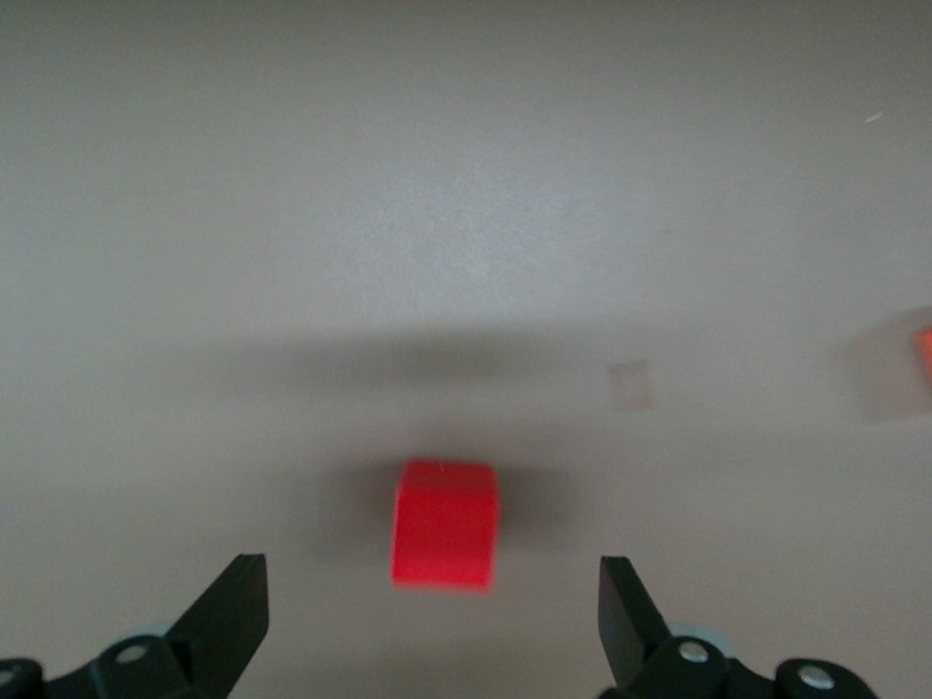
Operator: How much more forward travel do the fingers need to be level with the red block at column 444, row 498, in centimeters?
Robot: 10.4
